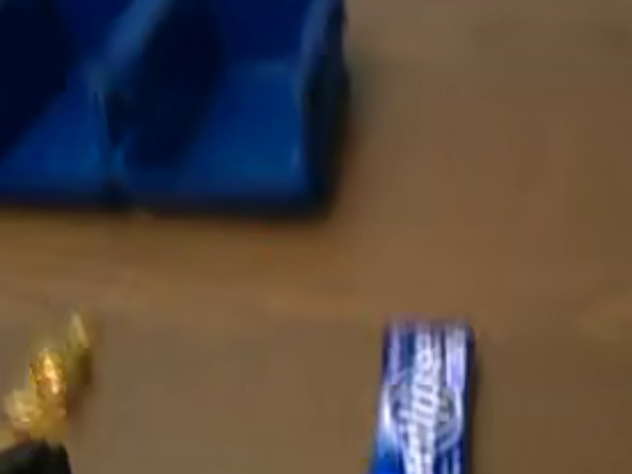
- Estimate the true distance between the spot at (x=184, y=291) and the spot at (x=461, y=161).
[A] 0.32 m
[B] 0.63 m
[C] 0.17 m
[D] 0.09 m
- C
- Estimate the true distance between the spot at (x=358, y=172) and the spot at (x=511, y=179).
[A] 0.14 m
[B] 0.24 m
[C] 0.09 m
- C
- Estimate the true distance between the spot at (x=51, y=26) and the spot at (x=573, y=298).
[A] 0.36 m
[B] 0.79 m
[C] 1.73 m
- A
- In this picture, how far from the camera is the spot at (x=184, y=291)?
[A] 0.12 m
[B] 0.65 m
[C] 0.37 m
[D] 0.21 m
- C
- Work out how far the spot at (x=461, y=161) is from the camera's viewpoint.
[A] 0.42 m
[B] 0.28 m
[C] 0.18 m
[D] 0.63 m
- A
